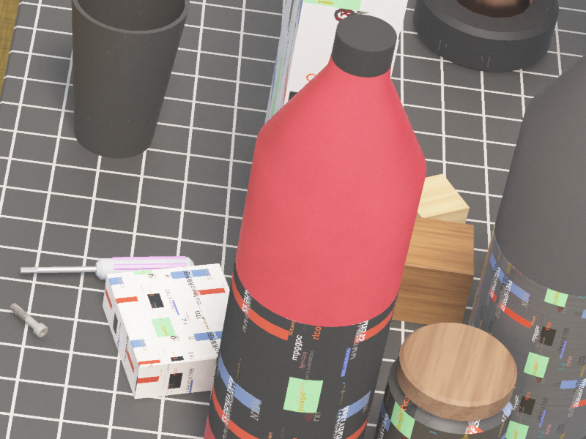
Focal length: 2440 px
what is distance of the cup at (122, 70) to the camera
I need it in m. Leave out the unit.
1.5
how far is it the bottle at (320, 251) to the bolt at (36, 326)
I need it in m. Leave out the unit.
0.3
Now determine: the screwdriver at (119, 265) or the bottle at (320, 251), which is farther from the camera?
screwdriver
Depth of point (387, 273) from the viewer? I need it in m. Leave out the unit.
1.2
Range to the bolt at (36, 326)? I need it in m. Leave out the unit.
1.4
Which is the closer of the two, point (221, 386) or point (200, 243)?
point (221, 386)
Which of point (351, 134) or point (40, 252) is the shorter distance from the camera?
point (351, 134)
